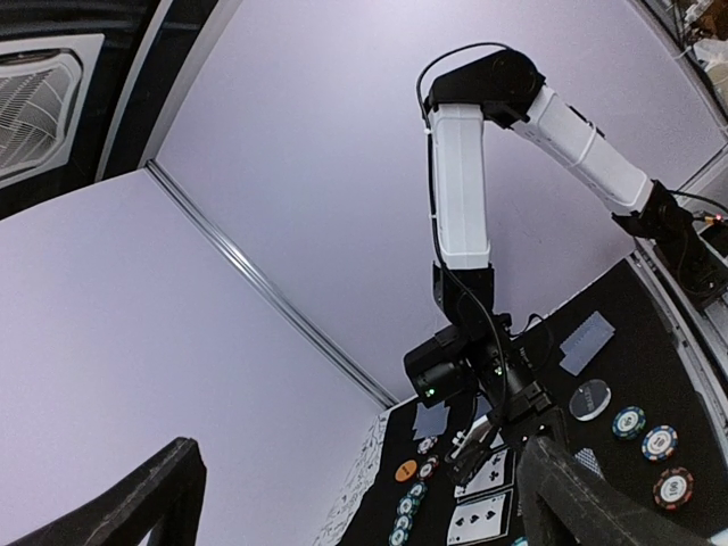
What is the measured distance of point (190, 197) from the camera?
0.985 m

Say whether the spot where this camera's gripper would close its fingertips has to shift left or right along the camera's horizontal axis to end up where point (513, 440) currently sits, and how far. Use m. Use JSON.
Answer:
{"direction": "right", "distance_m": 0.155}

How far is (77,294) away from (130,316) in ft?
0.413

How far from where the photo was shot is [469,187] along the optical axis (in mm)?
389

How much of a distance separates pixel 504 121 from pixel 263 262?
0.728m

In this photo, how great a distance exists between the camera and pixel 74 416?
0.519m

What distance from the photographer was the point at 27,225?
0.638 meters

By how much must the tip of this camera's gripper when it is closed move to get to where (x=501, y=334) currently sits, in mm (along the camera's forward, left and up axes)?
(308, -153, -22)

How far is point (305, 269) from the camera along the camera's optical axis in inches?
36.90

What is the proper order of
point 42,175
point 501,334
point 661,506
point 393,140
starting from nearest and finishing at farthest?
1. point 661,506
2. point 501,334
3. point 393,140
4. point 42,175

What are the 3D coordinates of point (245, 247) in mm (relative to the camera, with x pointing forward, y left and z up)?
(982, 302, 52)

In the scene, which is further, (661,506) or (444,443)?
(444,443)

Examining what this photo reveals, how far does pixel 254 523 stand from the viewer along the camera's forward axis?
602 mm

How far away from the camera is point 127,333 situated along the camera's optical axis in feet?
2.251

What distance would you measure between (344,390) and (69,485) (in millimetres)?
677

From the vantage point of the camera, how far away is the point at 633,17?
47.4 cm

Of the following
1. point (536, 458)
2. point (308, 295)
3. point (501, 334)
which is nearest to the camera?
point (536, 458)

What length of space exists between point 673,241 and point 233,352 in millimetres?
857

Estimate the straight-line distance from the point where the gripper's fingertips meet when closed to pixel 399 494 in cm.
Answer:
60.5

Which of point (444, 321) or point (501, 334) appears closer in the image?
point (501, 334)

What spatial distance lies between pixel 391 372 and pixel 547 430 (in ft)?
2.158

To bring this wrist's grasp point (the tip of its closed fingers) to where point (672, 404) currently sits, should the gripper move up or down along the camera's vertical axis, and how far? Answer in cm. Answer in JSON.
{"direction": "down", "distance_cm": 9.5}

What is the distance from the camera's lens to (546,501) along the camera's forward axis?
7.7cm

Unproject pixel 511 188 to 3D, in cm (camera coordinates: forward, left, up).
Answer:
(69.5, -28.8, 15.2)

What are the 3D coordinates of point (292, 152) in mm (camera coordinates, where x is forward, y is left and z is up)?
(825, 150, 253)

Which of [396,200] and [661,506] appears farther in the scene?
[396,200]

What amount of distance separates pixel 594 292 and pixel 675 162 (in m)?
0.311
